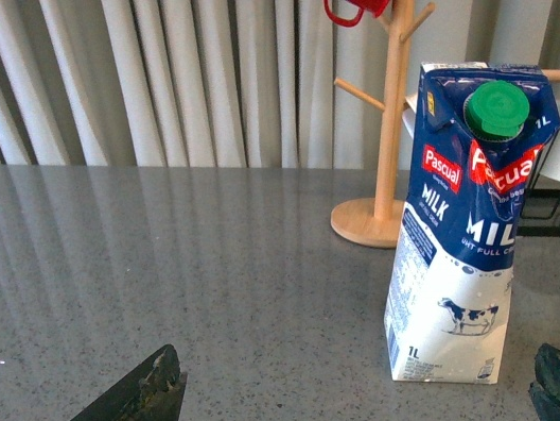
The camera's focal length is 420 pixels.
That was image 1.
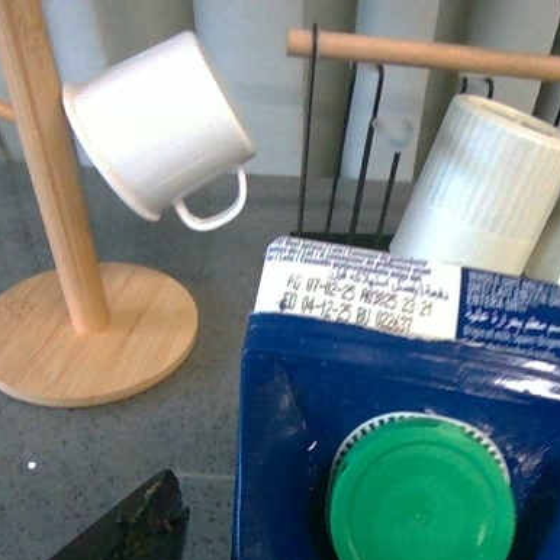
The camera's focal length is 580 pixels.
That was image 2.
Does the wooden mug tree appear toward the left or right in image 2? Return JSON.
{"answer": "left"}

